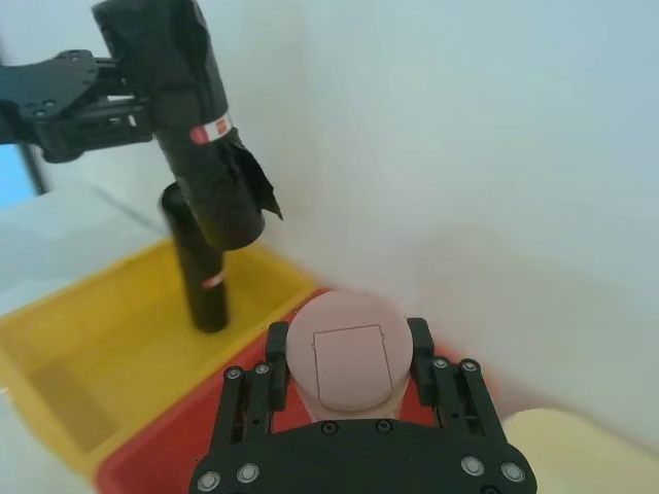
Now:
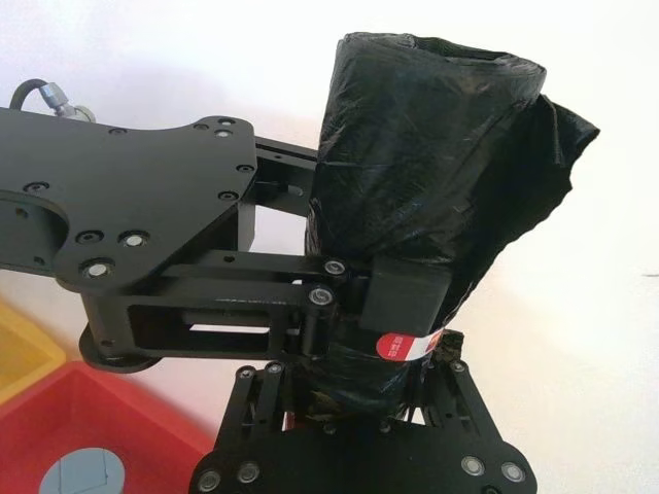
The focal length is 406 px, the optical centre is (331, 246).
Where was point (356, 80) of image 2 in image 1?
on the gripper
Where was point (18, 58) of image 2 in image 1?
[269, 24]
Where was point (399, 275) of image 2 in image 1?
moved
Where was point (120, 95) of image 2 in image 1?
[363, 27]
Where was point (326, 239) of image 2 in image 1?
on the gripper
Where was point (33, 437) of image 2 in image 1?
hidden
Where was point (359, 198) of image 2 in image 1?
moved
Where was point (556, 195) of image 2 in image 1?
on the gripper
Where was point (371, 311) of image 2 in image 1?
moved
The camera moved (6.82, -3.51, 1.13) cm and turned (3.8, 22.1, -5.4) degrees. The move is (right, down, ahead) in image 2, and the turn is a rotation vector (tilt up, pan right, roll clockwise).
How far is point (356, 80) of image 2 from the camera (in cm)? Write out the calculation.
Match in image 1: it moves with the camera, so can't triangulate
Estimated depth ≈ 8.1 cm
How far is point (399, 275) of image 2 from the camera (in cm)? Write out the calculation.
Match in image 1: it moved, so can't triangulate
Estimated depth ≈ 9.3 cm
